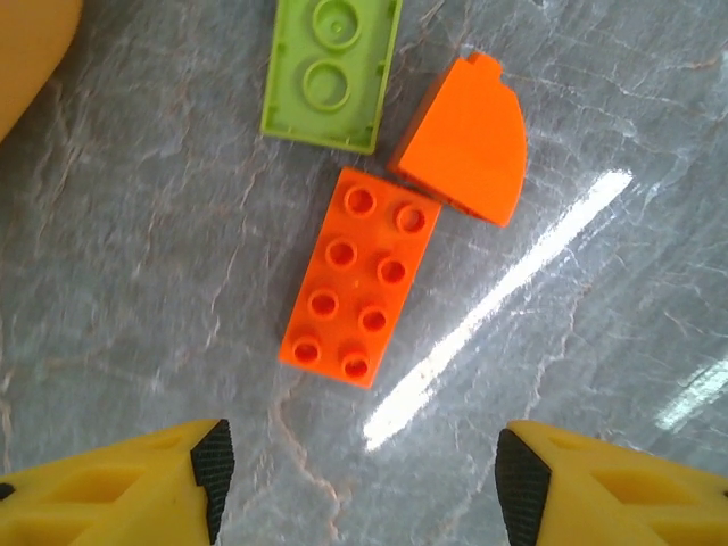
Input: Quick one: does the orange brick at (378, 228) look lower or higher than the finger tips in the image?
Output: higher
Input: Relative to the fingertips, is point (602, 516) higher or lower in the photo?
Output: lower
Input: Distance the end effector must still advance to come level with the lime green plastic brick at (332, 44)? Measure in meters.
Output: about 0.063 m
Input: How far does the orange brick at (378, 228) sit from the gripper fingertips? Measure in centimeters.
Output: about 6.2 cm
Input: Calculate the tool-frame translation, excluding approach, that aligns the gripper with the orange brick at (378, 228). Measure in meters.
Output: 0.004 m to the right and 0.027 m up
